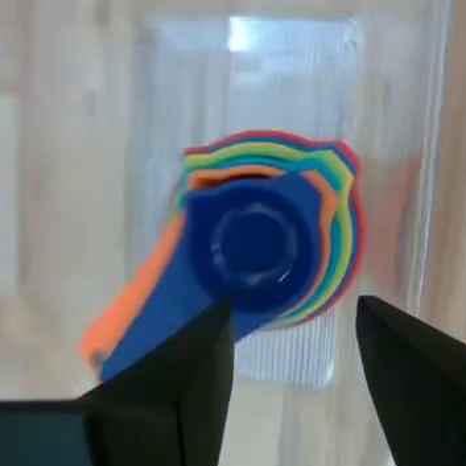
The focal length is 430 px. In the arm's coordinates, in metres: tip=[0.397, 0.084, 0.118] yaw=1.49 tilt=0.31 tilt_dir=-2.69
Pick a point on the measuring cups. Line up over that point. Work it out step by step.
Measuring cups: at (334, 244)
Where the gripper would land: (304, 283)
Gap right in the image ≈ 0.011 m
Gap up in the image ≈ 0.014 m
Image right, in the arm's axes = (cos(yaw), sin(yaw)) = (cos(1.49), sin(1.49)) = (0.081, 0.997)
Image up, in the arm's axes = (-sin(yaw), cos(yaw)) = (-0.997, 0.081)
Move = gap right × image right + gap up × image up = 0.011 × (0.081, 0.997) + 0.014 × (-0.997, 0.081) = (-0.013, 0.012) m
New position = tip + move = (0.397, 0.084) + (-0.013, 0.012) = (0.384, 0.096) m
Distance to move = √((-0.013)² + 0.012²) = 0.018 m
Already lined up (within 0.02 m)? 0.018 < 0.02, so yes
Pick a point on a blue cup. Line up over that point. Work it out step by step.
Blue cup: at (254, 244)
Where the gripper would land: (304, 283)
Gap right in the image ≈ -0.018 m
Gap up in the image ≈ 0.015 m
Image right, in the arm's axes = (cos(yaw), sin(yaw)) = (cos(1.49), sin(1.49)) = (0.081, 0.997)
Image up, in the arm's axes = (-sin(yaw), cos(yaw)) = (-0.997, 0.081)
Move = gap right × image right + gap up × image up = -0.018 × (0.081, 0.997) + 0.015 × (-0.997, 0.081) = (-0.016, -0.017) m
New position = tip + move = (0.397, 0.084) + (-0.016, -0.017) = (0.381, 0.067) m
Distance to move = √((-0.016)² + (-0.017)²) = 0.023 m
Already lined up (within 0.02 m)? 0.023 ≥ 0.02, so no
